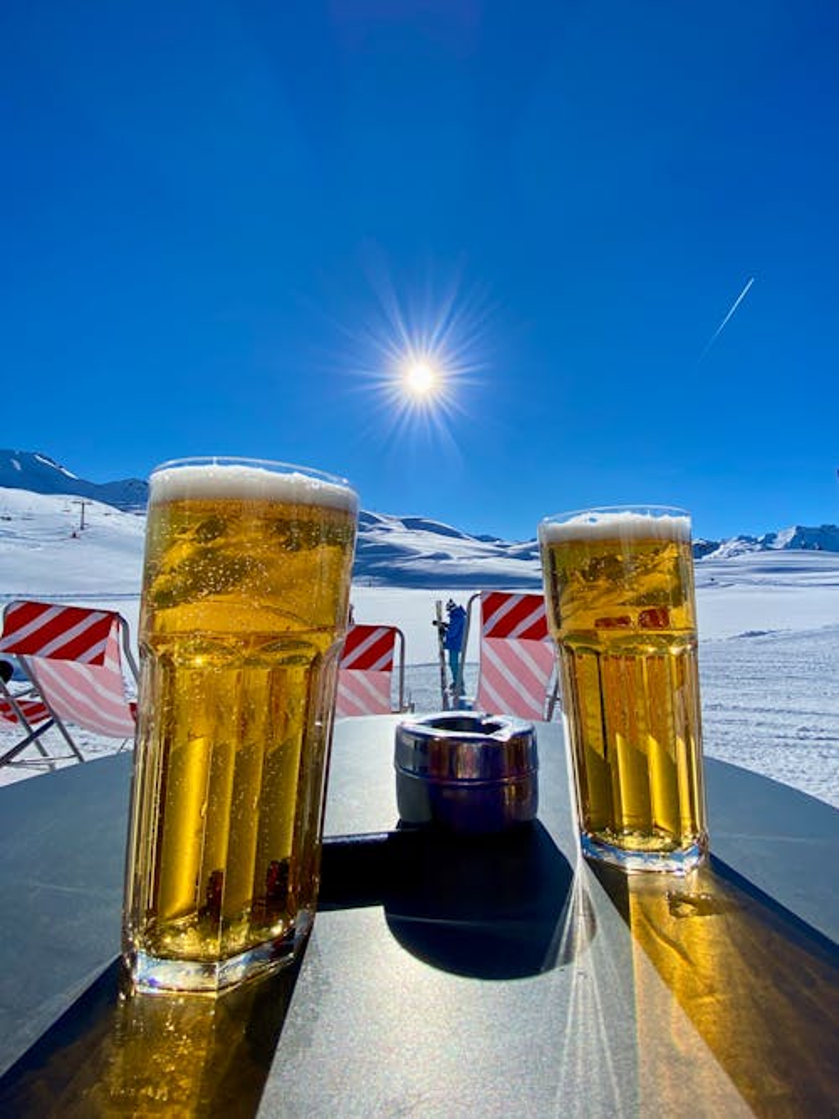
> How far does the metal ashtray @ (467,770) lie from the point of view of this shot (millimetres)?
424 mm
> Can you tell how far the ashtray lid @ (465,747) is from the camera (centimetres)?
41.4 cm
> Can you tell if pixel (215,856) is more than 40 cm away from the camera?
no
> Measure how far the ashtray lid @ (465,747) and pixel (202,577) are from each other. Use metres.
0.169 m
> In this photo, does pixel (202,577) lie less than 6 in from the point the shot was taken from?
no
